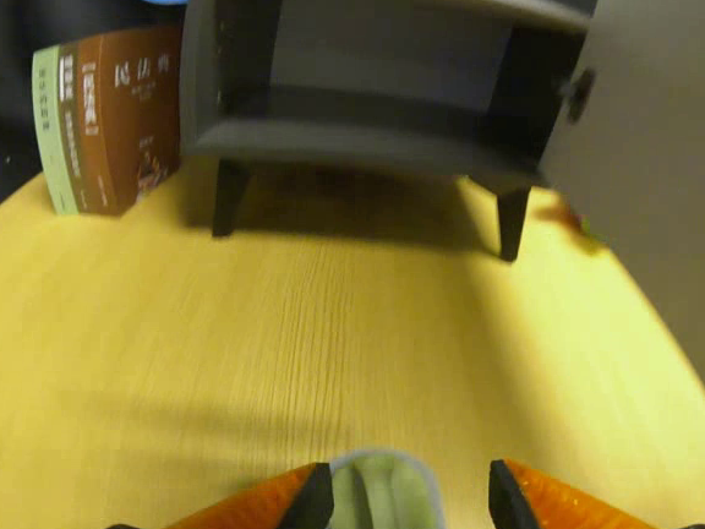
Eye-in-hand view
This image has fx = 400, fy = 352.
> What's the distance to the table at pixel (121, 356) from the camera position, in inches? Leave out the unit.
10.9
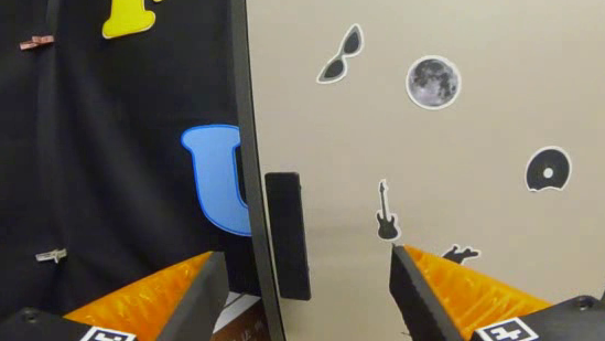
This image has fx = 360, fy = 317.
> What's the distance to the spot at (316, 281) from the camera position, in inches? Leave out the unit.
11.9
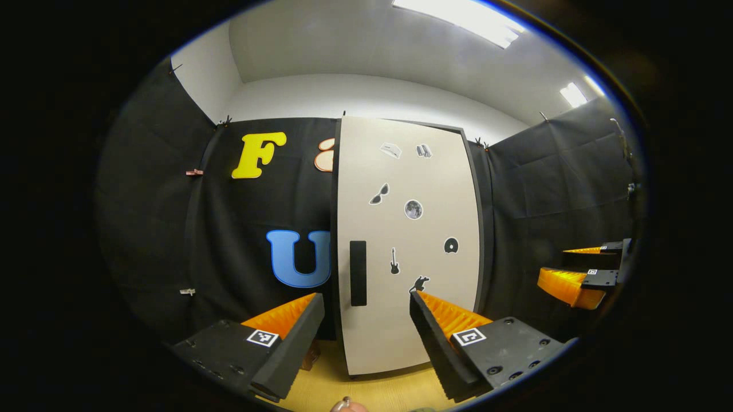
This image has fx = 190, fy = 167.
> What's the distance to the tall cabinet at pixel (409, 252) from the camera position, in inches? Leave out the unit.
15.5
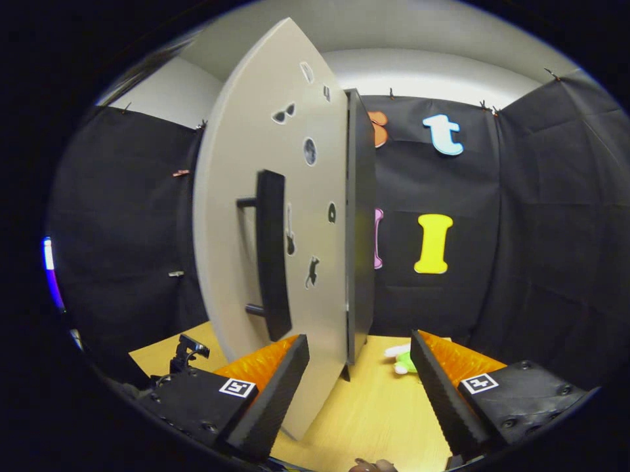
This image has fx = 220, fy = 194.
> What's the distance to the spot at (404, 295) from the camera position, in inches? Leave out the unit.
31.6
